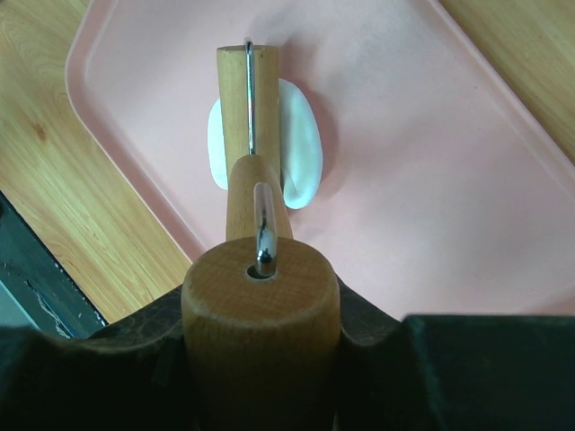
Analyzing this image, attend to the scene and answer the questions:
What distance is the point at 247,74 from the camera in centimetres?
17.9

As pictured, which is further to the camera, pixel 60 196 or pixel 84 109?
pixel 60 196

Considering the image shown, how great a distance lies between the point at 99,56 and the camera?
270 mm

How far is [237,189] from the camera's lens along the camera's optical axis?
0.525ft

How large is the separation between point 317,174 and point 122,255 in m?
0.216

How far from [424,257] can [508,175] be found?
0.198 feet

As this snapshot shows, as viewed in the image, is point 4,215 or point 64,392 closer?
point 64,392

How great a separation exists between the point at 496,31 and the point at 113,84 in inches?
9.51

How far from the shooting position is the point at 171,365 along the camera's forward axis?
6.5 cm

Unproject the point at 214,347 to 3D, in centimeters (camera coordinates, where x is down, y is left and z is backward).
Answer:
(2.4, 1.3, -7.0)

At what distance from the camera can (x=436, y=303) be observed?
0.221m

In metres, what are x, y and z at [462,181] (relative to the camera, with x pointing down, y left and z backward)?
(-0.017, -0.087, -0.191)

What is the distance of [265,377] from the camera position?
0.231 ft

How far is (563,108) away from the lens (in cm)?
16.3

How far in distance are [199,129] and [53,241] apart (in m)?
0.238

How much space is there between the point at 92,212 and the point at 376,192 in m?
0.258

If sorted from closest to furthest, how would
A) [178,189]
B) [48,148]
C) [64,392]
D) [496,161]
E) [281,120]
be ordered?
[64,392], [496,161], [281,120], [178,189], [48,148]

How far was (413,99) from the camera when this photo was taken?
188mm

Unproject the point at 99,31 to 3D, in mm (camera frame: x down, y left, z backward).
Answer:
(-127, 130, -263)

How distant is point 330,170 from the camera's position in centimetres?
22.2

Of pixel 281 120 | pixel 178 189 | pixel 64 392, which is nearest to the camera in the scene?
pixel 64 392

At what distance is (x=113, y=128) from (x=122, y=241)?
0.332 ft

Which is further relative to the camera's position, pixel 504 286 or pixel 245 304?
pixel 504 286
